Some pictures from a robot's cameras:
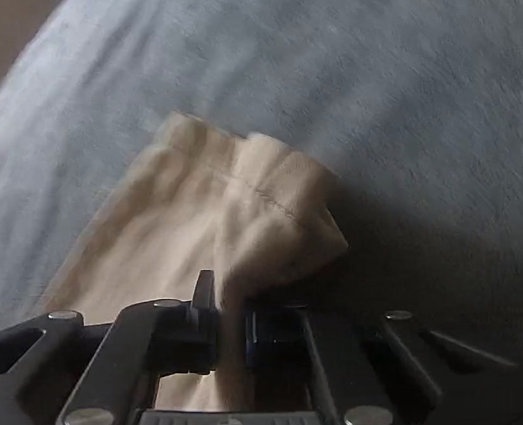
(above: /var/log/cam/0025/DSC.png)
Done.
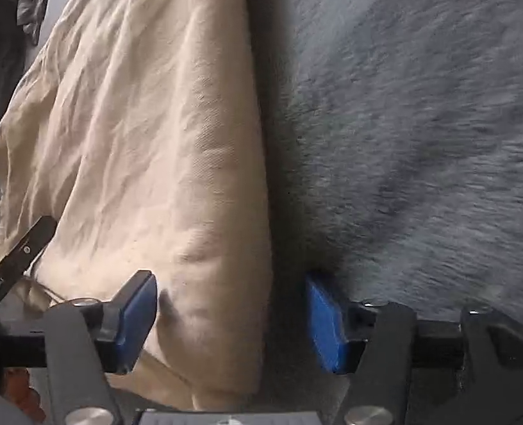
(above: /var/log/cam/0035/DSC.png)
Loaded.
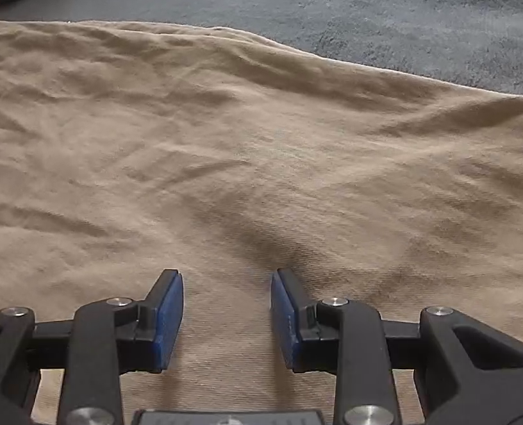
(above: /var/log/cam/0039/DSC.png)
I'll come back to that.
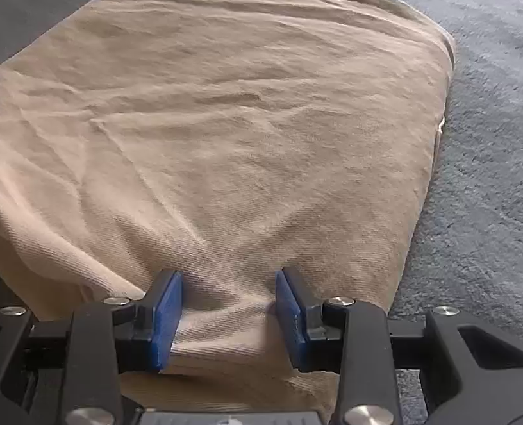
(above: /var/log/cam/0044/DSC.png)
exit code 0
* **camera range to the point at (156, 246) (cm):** 16.8
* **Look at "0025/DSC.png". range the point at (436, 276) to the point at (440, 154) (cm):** 4.5
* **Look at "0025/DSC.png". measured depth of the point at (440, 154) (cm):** 16.3
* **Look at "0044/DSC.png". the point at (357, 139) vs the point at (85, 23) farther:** point at (85, 23)
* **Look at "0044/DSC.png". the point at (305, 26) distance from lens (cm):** 25.0
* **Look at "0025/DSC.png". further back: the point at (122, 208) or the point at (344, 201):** point at (122, 208)
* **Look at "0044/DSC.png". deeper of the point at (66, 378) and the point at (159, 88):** point at (159, 88)
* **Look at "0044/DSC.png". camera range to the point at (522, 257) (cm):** 19.6
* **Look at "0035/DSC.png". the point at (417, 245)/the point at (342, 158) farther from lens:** point at (342, 158)
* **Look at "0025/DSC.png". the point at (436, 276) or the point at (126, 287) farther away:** point at (126, 287)
